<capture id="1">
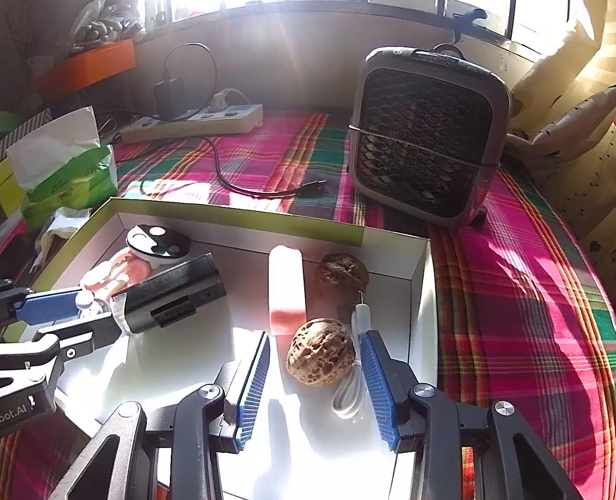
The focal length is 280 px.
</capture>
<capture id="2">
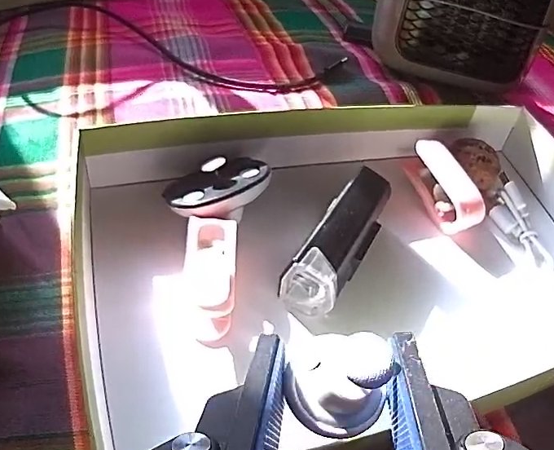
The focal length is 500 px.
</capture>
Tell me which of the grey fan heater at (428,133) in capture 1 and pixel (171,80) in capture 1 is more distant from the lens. pixel (171,80) in capture 1
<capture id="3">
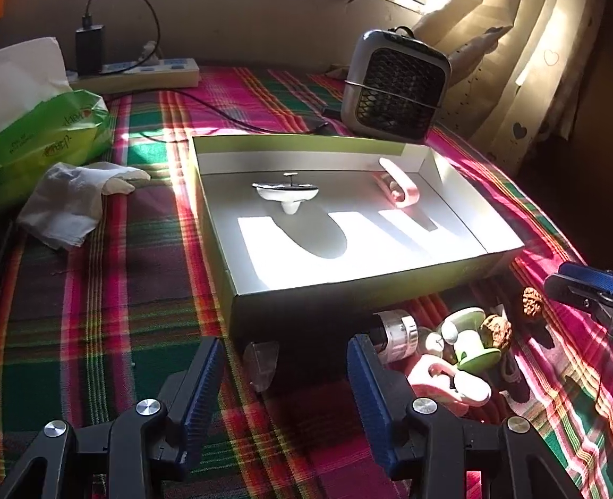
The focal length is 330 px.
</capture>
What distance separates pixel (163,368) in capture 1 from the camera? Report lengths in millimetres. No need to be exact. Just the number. 125
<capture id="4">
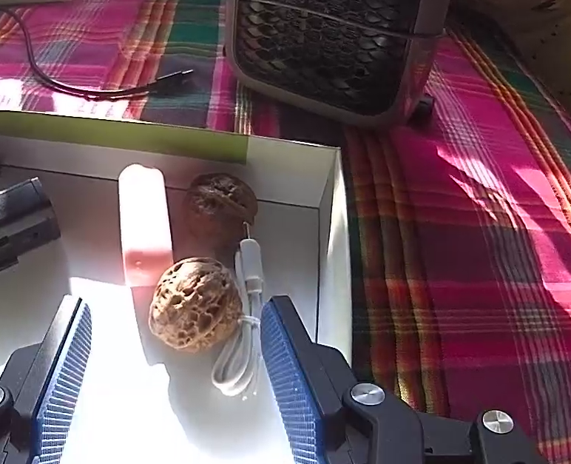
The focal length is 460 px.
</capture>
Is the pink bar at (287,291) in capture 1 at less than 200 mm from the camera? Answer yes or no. yes
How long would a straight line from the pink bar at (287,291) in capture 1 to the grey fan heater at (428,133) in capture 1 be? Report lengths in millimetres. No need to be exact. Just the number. 142
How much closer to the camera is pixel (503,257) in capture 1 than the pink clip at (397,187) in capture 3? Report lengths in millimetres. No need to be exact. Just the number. 92
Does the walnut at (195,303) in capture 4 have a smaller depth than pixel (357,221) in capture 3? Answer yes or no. yes
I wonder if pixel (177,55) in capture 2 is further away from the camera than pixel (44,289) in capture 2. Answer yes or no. yes
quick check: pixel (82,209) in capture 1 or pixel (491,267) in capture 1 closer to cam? pixel (491,267) in capture 1
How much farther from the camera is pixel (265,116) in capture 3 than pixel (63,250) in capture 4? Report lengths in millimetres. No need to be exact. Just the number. 184
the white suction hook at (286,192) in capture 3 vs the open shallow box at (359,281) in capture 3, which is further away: white suction hook
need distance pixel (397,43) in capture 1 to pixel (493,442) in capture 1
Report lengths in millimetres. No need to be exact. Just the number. 540
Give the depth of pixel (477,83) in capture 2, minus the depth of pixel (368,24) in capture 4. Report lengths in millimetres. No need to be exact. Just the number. 113
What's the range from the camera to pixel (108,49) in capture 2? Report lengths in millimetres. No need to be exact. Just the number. 307
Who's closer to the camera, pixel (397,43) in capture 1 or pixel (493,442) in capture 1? pixel (493,442) in capture 1
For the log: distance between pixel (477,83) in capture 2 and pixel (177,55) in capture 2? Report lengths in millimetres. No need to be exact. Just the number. 203
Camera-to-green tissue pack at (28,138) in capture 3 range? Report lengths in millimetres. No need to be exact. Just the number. 171
